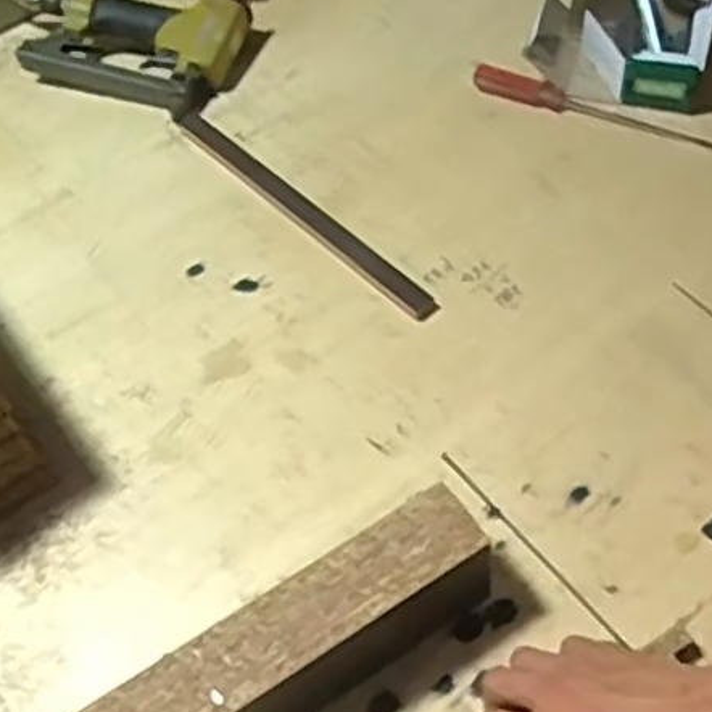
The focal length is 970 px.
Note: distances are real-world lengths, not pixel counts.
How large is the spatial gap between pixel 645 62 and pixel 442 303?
29.7 cm

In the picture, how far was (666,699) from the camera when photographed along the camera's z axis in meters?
0.475

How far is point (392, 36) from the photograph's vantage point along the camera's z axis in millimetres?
953

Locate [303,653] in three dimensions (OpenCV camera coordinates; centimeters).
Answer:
(-2.9, 16.5, 53.9)

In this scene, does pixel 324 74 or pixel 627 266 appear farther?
pixel 324 74

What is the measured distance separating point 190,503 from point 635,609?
0.310 metres

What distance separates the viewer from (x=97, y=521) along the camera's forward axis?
68.6cm

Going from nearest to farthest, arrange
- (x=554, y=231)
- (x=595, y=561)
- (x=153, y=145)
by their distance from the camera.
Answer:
1. (x=595, y=561)
2. (x=554, y=231)
3. (x=153, y=145)

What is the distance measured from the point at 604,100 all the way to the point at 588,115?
0.084 feet

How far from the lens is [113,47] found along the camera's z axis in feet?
3.067

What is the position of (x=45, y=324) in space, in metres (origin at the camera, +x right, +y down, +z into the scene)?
(-0.251, -0.025, 0.787)

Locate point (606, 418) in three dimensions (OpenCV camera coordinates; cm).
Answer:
(18.1, 4.5, 69.7)

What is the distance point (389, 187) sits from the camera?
84.1cm

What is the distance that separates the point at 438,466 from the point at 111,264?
0.336 m

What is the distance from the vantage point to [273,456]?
0.707 m

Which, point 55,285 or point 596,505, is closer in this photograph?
point 596,505

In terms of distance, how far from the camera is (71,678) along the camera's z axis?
2.040ft

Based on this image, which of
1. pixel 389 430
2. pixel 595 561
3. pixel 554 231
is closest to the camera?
pixel 595 561

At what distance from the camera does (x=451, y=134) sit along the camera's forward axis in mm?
871

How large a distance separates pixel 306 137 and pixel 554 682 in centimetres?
54.3

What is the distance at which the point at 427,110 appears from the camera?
2.941 feet

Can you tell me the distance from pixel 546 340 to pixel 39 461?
1.252 ft

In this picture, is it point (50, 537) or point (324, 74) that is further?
point (324, 74)
